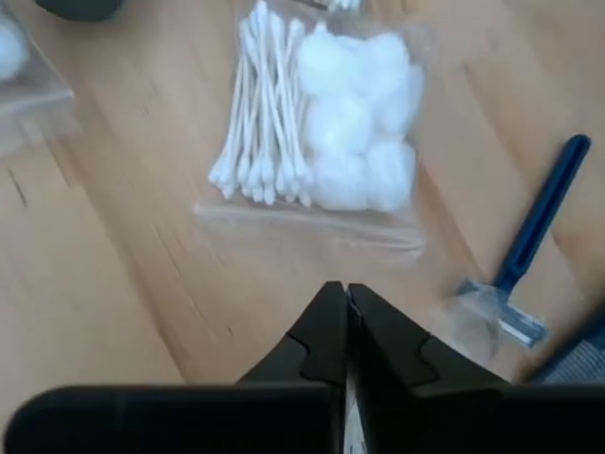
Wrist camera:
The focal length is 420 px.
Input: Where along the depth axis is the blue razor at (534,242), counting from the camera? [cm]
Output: 19.6 cm.
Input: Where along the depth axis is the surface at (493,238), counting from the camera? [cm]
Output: 20.1 cm.
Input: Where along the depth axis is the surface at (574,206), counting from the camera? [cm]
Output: 21.5 cm.
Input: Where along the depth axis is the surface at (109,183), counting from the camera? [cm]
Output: 16.6 cm.
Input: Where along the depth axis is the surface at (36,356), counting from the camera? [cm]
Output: 15.2 cm.
